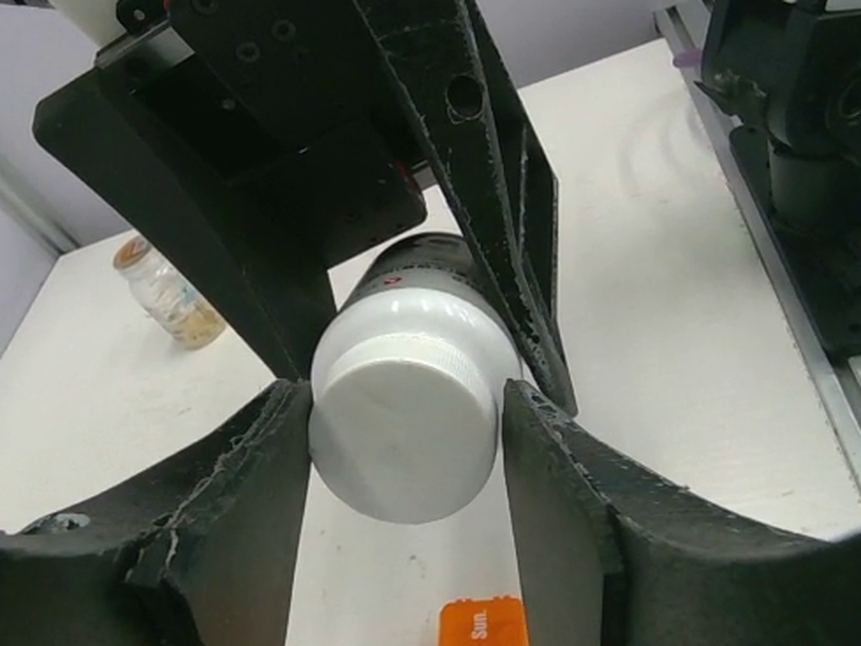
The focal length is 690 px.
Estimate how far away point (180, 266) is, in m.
0.17
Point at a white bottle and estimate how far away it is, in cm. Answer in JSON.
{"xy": [414, 365], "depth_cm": 12.9}
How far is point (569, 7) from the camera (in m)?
0.62
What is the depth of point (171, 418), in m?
0.53
